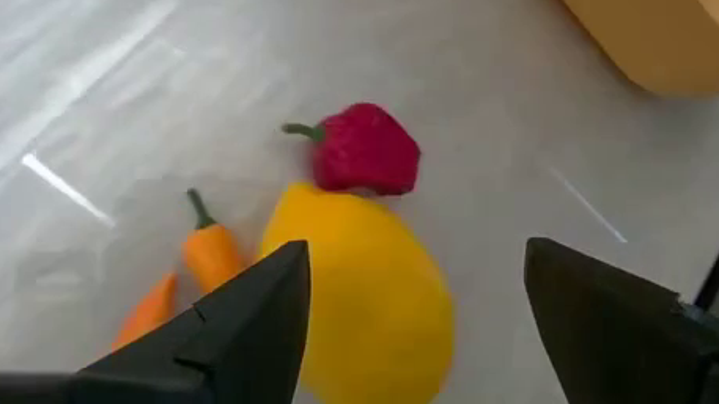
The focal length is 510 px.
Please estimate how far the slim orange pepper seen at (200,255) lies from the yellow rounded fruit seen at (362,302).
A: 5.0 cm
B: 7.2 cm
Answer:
A
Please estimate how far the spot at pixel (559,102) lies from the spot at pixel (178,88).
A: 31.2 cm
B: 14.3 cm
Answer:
B
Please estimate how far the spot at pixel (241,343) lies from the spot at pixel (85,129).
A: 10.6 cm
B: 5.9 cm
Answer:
A
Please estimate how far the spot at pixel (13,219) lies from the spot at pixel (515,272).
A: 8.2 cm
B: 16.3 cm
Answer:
B
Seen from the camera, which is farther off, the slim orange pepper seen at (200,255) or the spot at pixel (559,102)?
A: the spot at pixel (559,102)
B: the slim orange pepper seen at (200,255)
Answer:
A
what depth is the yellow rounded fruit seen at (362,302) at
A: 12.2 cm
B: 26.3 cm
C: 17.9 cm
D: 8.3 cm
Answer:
A
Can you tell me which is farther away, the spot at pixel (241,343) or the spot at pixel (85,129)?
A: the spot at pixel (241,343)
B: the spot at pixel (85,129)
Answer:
B
